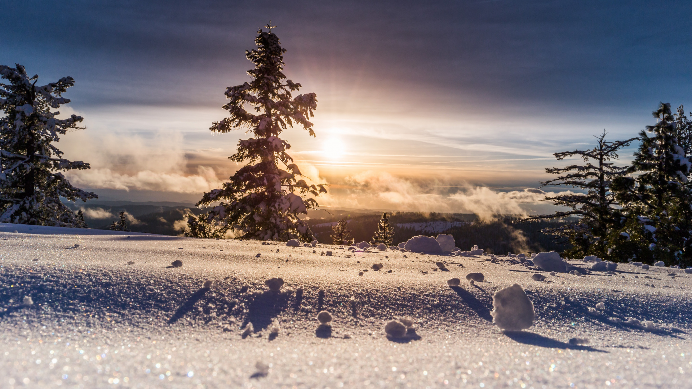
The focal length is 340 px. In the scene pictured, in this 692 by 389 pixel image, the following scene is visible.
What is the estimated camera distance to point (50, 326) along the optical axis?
165cm

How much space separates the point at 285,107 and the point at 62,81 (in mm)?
9262

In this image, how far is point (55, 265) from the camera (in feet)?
8.23

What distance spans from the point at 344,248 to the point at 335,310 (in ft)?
14.2

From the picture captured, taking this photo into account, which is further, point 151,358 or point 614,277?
point 614,277

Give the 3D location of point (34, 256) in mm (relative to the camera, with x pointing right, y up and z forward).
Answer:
(-2620, -526, 2885)

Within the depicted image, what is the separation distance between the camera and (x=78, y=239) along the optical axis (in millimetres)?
4672

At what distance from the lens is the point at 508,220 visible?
2831 centimetres

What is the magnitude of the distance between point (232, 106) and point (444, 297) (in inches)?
431

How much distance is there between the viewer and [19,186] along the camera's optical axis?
13.2 metres

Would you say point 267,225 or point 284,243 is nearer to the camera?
point 284,243

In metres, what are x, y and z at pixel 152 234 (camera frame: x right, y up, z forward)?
(-3.92, -0.81, 6.93)

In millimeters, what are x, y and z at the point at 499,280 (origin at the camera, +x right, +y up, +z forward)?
(1542, -861, 3445)

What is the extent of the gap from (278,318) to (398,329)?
71 cm

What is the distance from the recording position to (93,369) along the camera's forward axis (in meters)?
1.24

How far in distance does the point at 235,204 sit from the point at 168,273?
9.42m

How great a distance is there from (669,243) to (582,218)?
14.5 metres

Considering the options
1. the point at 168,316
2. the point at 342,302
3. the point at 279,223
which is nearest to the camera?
the point at 168,316

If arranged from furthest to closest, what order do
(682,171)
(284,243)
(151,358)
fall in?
(682,171) > (284,243) > (151,358)

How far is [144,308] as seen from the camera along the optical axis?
1.97m

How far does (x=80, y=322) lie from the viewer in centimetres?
174

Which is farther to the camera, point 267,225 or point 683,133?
point 683,133

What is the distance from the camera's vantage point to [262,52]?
12.1m
